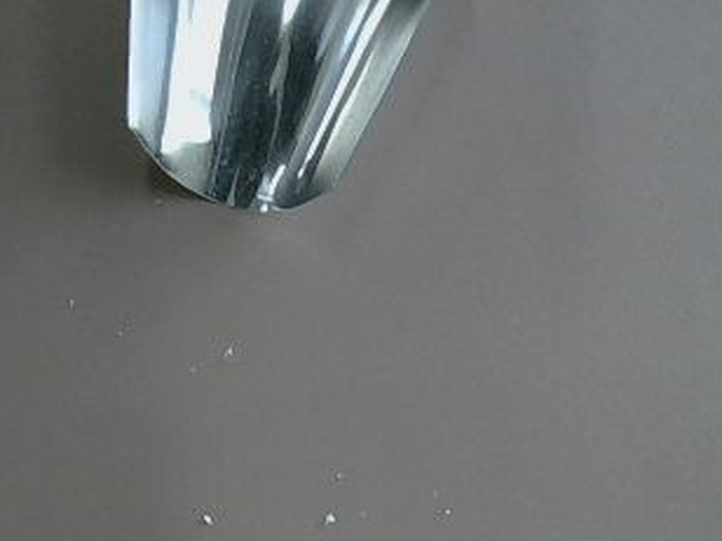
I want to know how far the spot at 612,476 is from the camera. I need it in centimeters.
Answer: about 35.0 cm
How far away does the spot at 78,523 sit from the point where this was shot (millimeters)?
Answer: about 344 mm
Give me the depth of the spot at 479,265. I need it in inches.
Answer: about 13.9 in
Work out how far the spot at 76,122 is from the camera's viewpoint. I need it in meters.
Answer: about 0.354 m
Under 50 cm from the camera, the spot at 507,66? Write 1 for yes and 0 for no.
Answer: 1
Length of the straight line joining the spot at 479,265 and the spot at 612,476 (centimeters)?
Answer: about 8.0 cm
